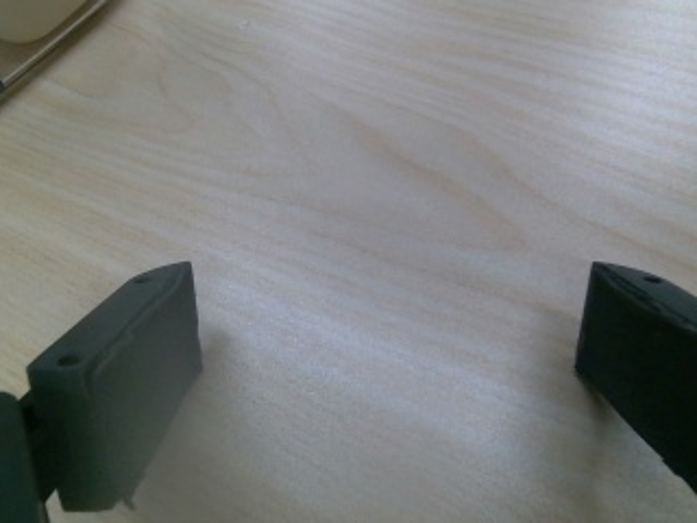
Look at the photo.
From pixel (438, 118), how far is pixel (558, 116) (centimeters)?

Around 4.3 cm

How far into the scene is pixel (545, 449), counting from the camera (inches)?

Around 4.7 in

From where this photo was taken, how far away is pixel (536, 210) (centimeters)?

Around 15.3 cm

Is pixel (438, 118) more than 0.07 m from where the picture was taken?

Yes

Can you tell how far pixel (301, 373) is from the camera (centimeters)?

Around 13.3 cm

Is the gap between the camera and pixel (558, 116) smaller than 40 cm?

Yes

